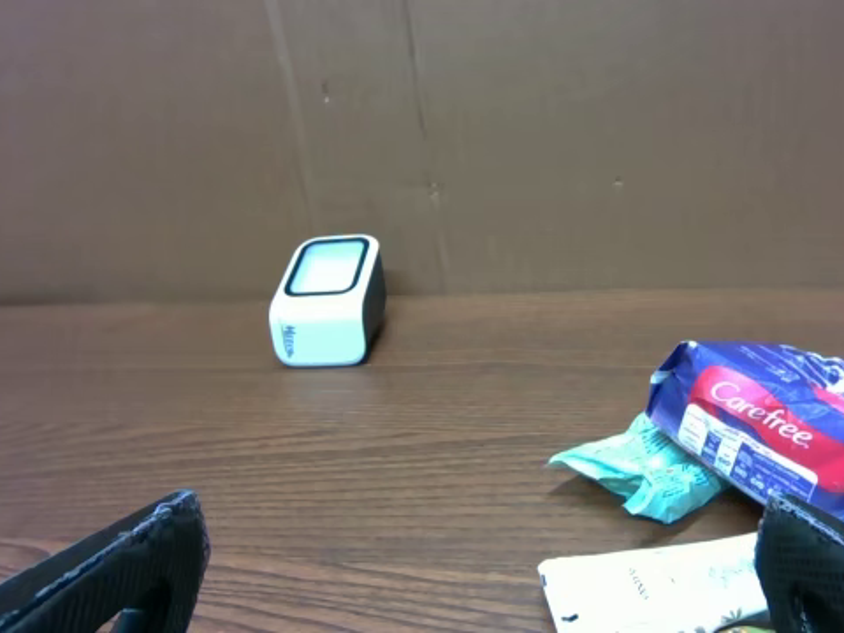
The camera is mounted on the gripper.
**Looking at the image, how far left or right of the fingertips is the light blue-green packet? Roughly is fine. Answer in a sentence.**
It comes to 9 centimetres to the right.

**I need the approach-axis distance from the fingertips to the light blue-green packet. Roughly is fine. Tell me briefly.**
The light blue-green packet: 20 centimetres.

